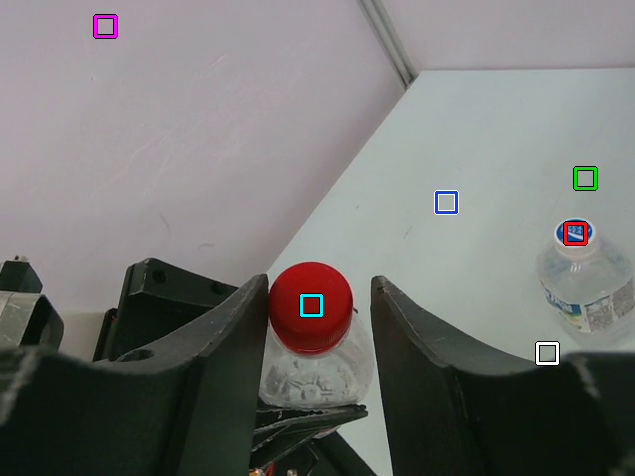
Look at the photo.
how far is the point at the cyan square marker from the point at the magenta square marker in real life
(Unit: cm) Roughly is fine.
64 cm

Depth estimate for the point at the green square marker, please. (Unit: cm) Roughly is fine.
53 cm

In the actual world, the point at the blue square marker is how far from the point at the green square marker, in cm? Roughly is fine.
20 cm

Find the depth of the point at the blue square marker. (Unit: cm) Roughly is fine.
65 cm

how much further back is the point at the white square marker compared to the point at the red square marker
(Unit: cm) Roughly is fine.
14 cm

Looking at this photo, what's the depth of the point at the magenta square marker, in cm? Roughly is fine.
57 cm

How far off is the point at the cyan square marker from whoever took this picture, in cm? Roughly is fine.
13 cm

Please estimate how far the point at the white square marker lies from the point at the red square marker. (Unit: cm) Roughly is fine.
20 cm

